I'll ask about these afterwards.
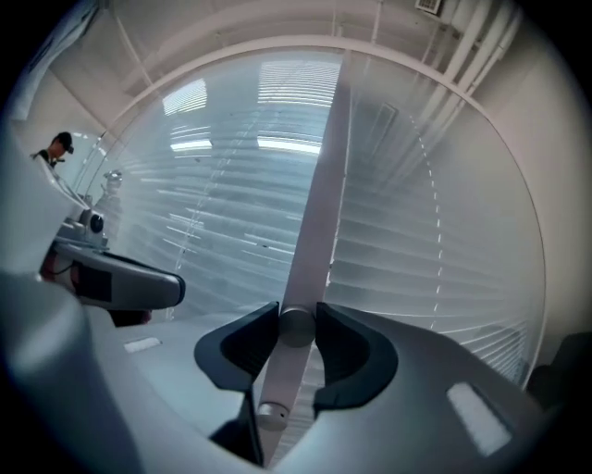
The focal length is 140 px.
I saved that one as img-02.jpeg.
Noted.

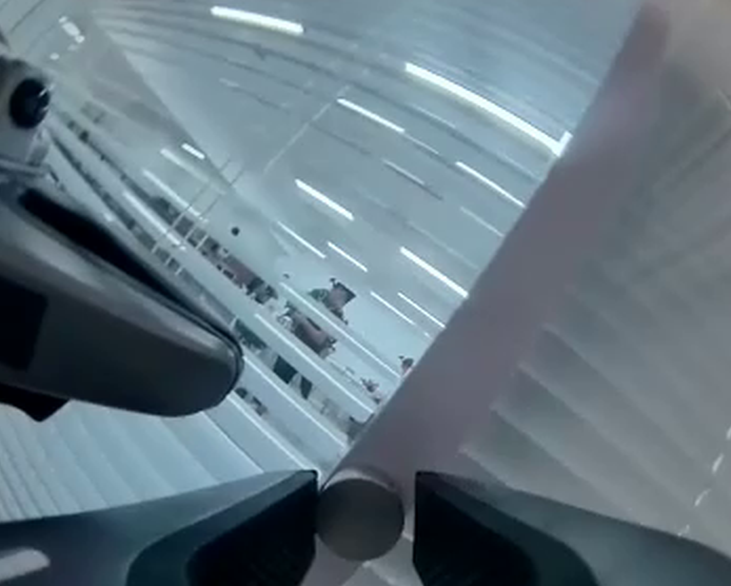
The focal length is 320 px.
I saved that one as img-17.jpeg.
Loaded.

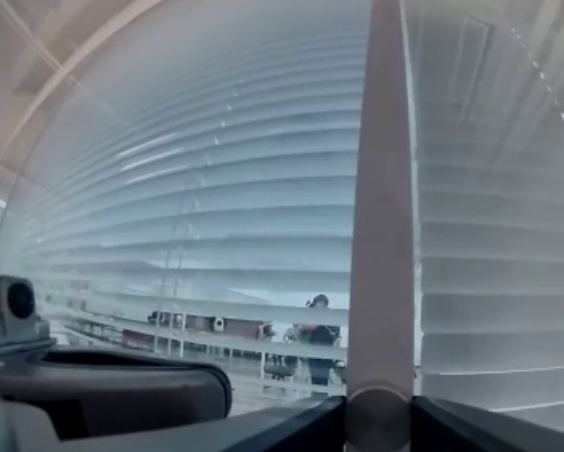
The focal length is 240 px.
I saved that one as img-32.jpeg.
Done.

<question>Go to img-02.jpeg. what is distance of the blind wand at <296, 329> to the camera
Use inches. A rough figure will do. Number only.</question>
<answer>4</answer>
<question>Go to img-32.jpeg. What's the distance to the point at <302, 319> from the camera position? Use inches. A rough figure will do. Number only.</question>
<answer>6</answer>
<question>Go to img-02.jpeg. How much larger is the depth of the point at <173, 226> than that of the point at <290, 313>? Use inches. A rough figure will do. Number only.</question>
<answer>4</answer>
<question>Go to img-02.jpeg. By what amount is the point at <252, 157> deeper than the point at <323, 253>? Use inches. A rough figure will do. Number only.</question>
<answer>4</answer>
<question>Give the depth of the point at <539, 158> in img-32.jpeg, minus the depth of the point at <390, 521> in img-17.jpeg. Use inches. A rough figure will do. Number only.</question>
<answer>2</answer>
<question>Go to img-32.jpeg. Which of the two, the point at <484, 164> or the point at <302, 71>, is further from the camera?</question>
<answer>point at <302, 71></answer>
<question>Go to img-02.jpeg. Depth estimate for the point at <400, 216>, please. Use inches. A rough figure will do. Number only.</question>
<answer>7</answer>
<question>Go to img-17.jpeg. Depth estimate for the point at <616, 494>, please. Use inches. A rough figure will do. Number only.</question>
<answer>5</answer>
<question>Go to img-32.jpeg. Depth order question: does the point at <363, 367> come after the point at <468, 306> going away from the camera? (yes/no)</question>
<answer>no</answer>
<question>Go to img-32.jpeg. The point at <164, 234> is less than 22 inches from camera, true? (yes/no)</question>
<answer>yes</answer>
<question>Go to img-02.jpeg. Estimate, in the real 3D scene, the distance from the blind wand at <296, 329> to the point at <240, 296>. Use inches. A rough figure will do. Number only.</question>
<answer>3</answer>
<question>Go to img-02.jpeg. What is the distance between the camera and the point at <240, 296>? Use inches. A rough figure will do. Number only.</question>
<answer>6</answer>
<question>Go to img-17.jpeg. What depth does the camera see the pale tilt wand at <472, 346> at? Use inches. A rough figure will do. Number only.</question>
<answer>5</answer>
